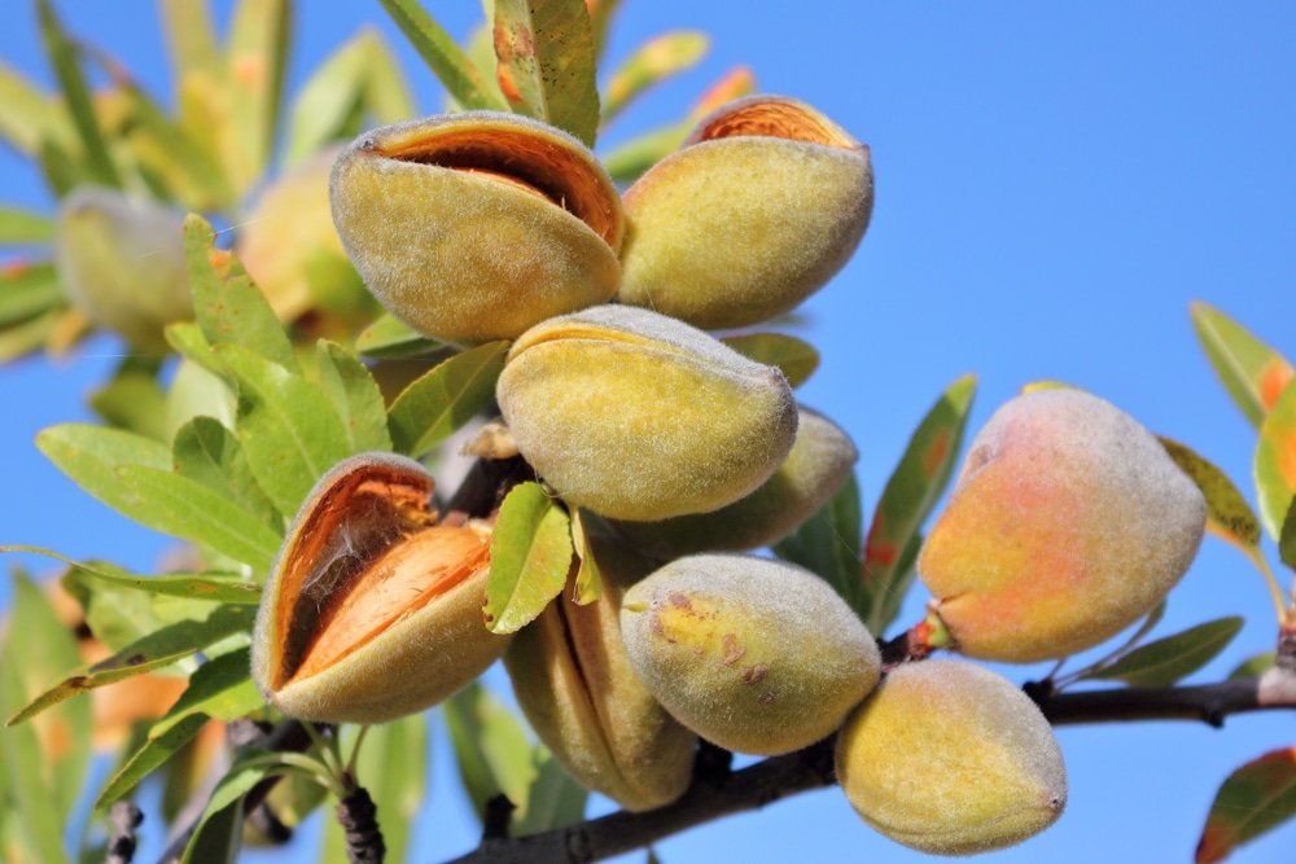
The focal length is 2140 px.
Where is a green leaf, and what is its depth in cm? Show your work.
Pixel: (913, 494)
Endpoints: (866, 623), (970, 375)
Apparent size = √((970 − 866)² + (623 − 375)²) = 269 px
Actual size ≈ 4.3 cm
Depth = focal length × actual size ÷ apparent size = 2140 × 4.3 ÷ 269 = 34.2 cm
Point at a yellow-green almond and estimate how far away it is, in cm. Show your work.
Pixel: (644, 412)
Endpoints: (499, 381), (789, 446)
Apparent size = √((789 − 499)² + (446 − 381)²) = 297 px
Actual size ≈ 3.7 cm
Depth = focal length × actual size ÷ apparent size = 2140 × 3.7 ÷ 297 = 26.7 cm
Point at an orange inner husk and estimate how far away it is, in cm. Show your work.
Pixel: (395, 590)
Endpoints: (294, 672), (476, 533)
Apparent size = √((476 − 294)² + (672 − 533)²) = 229 px
Actual size ≈ 2.9 cm
Depth = focal length × actual size ÷ apparent size = 2140 × 2.9 ÷ 229 = 27.1 cm
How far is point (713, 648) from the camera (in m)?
0.262
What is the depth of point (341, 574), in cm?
27.9
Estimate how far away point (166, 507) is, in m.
0.301
